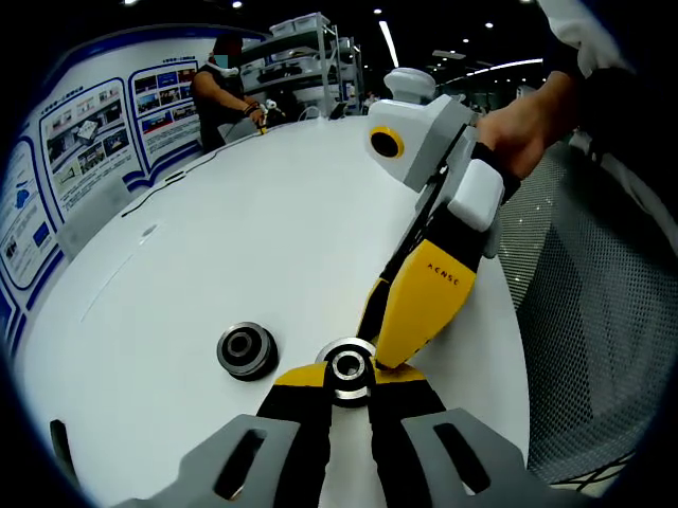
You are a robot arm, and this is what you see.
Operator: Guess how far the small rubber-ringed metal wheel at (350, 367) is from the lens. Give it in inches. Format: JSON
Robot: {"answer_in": 5.3}
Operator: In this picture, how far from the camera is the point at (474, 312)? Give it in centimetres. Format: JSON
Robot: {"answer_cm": 15.7}
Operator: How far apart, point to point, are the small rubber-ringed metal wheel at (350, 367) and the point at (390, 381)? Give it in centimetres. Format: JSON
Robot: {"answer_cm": 5.8}
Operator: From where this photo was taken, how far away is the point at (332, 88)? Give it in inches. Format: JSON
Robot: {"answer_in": 84.3}
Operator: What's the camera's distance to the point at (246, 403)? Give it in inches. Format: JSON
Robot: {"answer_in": 4.7}
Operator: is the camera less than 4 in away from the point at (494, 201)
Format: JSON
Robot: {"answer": true}
